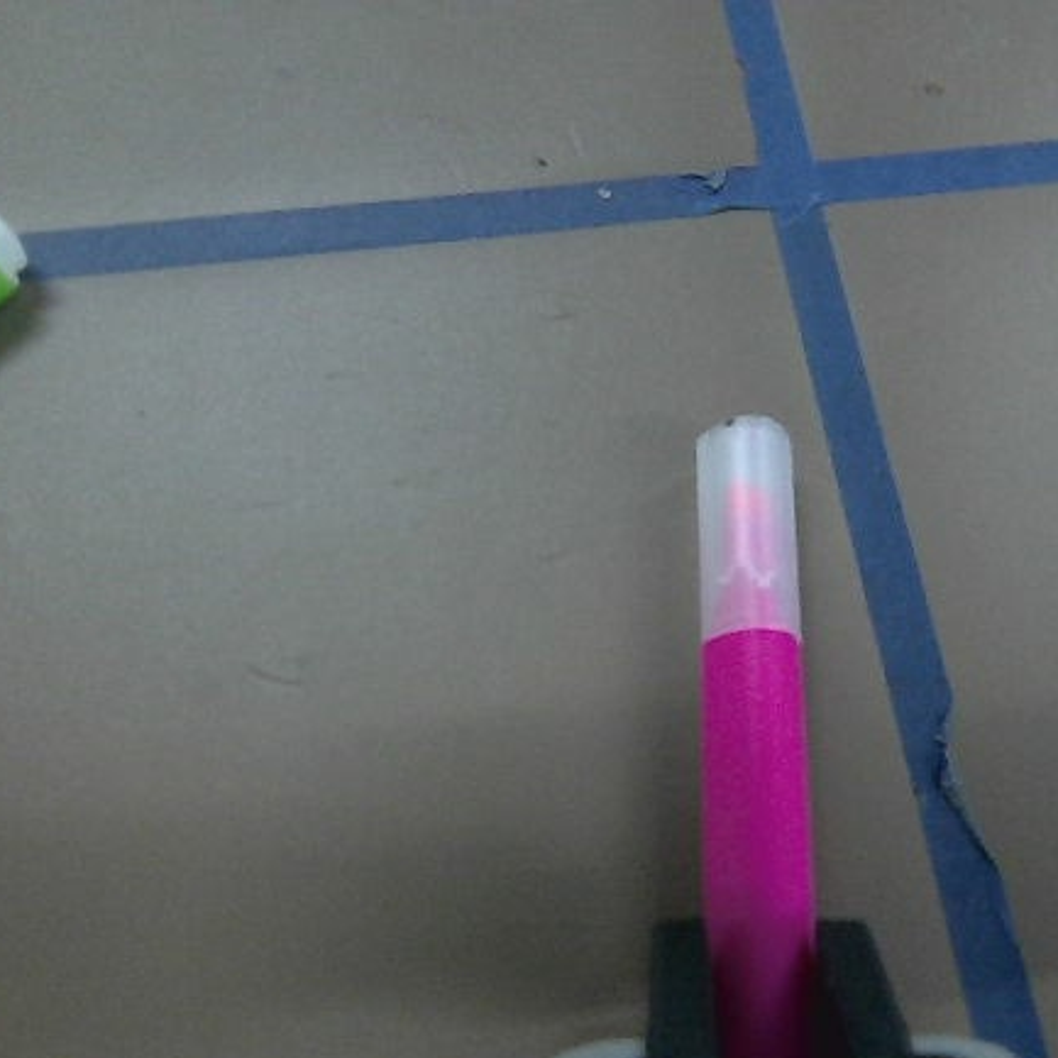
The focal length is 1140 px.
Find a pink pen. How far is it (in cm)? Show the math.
Location: (756, 722)
Endpoints: (704, 797), (806, 792)
Apparent size = √((806 − 704)² + (797 − 792)²) = 102 px
True size ≈ 1.4 cm
Distance = focal length × true size / apparent size = 1140 × 1.4 / 102 = 15.6 cm
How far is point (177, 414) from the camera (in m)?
0.190
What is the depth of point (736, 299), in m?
0.204
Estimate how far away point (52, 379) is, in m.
0.191
